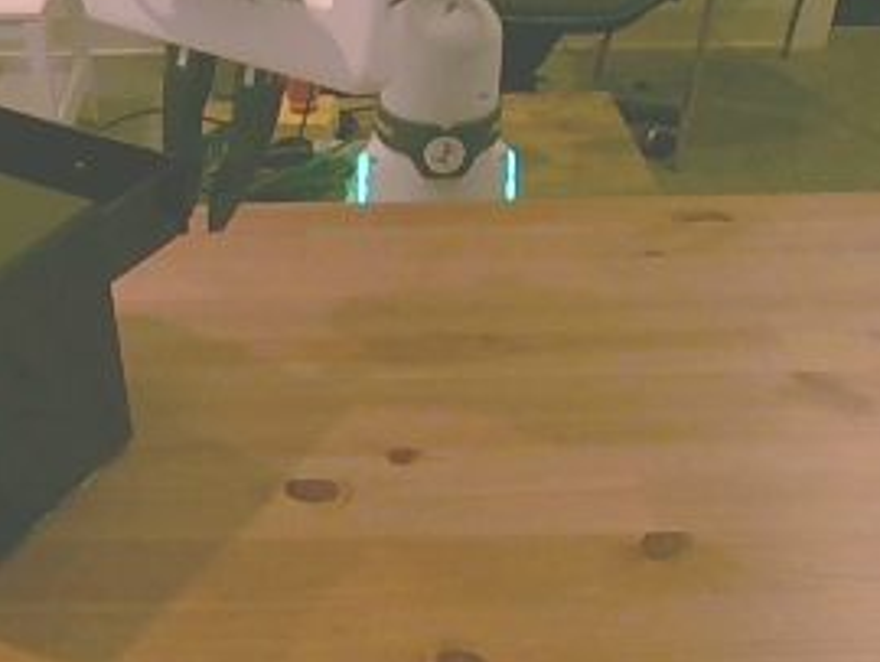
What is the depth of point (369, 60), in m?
0.640
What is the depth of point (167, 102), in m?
0.728
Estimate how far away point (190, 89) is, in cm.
71.7
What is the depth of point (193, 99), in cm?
72.1
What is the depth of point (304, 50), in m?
0.660
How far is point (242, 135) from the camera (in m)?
0.700
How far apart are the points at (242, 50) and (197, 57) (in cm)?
3.8
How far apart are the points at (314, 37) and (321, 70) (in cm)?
1.7
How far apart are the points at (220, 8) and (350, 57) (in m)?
0.087
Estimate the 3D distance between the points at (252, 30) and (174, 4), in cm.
5.5
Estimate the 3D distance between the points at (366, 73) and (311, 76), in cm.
3.3
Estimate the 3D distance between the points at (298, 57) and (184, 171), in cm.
11.0
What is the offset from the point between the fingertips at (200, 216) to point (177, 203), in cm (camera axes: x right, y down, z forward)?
-1.3, -0.8, 0.1
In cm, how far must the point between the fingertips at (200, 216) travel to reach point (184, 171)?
2.8
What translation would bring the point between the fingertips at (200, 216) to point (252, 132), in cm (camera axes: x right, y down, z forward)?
3.0, -4.4, -4.2
